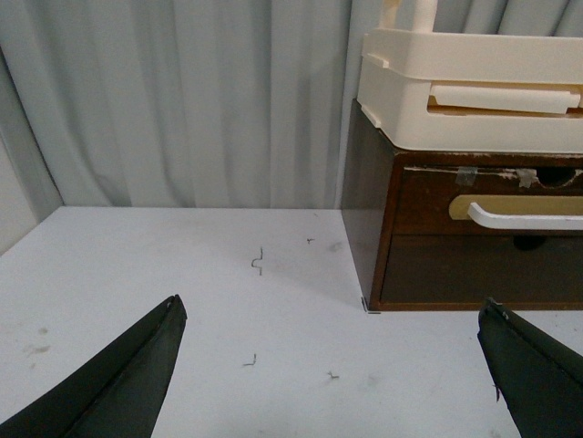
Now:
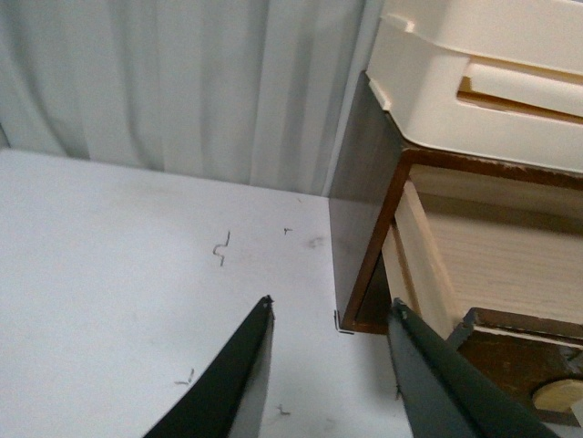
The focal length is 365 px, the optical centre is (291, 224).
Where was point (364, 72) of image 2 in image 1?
[356, 99]
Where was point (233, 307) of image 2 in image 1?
[277, 306]
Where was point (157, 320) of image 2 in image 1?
[217, 323]
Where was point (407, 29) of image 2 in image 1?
[384, 66]
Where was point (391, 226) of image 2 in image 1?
[395, 219]
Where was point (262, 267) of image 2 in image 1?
[295, 272]
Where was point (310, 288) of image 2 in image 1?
[338, 283]
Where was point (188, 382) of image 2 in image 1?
[253, 363]
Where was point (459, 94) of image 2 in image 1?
[429, 108]
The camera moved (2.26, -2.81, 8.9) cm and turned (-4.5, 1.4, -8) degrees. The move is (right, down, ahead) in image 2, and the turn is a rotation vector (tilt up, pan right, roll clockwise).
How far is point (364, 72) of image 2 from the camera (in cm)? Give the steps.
Same point in image 1: (356, 99)
Lens distortion: small
With the camera's turn undone = (356, 99) rotated by (4.5, -1.4, 8) degrees = (368, 77)
Disparity in y = 77 - 72 = 5 px, too small to triangulate
Depth by eye ≈ 46.6 cm
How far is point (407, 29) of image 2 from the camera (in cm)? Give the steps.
Same point in image 1: (384, 66)
Lens distortion: small
With the camera's turn undone = (384, 66) rotated by (4.5, -1.4, 8) degrees = (401, 47)
Disparity in y = 47 - 29 = 18 px
Pixels from centre = 47 - 224 = -177 px
Depth = (focal length * move down - pixels from centre * move ahead) / disparity = (365 * (-2.81) - (-177) * 8.9) / 18 = (-1025.65 - (-1575.3)) / 18 = 549.65 / 18 = 30.5 cm
